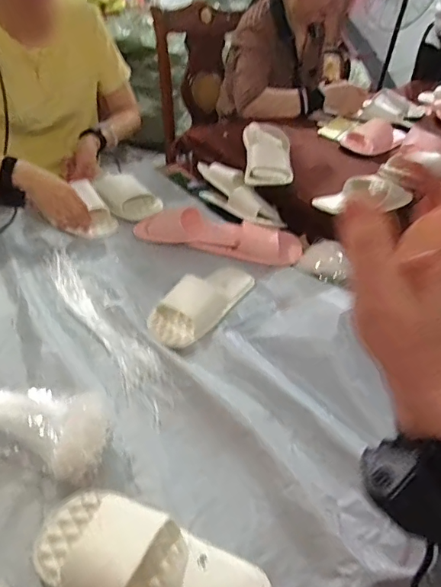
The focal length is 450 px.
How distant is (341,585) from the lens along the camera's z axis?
0.451 metres

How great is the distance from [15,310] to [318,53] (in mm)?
1370

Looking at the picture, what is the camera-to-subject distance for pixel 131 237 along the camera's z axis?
2.983 feet

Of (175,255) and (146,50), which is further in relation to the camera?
(146,50)

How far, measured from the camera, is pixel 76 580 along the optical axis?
43.1 cm

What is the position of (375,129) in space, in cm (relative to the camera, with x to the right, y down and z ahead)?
(38.8, -41.0, 113.7)

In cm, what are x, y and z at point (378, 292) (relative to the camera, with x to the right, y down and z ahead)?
(7.6, -0.1, 21.9)

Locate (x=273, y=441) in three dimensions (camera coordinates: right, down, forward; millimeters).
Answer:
(67, 188, 575)

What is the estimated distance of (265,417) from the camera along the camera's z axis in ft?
1.972

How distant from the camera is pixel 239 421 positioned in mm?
585

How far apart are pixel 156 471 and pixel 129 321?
244 mm

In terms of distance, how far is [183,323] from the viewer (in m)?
0.728

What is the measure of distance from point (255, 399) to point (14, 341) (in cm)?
36.5

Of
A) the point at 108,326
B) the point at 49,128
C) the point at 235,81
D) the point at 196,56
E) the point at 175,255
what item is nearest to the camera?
the point at 108,326

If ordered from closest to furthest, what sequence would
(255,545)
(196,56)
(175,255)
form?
(255,545) < (175,255) < (196,56)

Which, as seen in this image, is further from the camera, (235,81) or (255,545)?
(235,81)

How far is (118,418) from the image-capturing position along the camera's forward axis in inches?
23.54

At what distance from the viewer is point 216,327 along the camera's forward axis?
73.1cm

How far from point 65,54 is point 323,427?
0.957 m

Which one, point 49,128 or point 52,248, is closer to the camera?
point 52,248

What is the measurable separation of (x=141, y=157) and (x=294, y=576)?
2407mm

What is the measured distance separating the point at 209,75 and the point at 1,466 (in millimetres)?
1557

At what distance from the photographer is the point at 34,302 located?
2.417 ft
